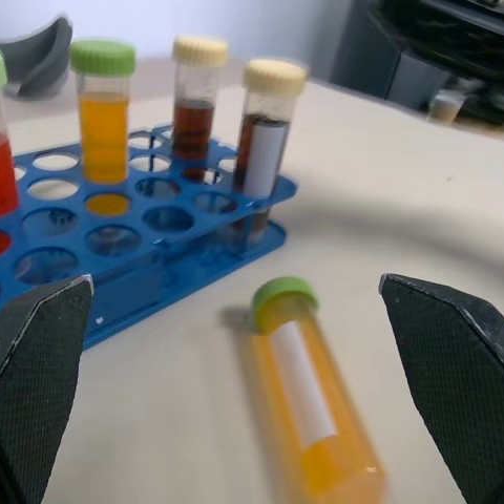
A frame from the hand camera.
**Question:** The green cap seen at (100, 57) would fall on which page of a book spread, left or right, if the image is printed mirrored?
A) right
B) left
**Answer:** A)

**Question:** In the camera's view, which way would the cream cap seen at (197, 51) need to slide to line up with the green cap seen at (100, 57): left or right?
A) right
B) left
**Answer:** B)

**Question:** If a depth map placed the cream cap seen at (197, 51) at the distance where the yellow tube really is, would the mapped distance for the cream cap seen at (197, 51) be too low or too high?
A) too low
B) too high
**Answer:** A)

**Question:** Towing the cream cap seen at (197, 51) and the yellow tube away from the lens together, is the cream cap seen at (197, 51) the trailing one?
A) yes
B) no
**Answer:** B)

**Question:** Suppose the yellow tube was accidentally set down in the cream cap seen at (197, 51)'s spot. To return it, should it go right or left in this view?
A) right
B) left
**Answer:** A)

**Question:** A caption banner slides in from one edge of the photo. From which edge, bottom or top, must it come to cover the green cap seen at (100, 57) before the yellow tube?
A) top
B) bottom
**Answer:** A)

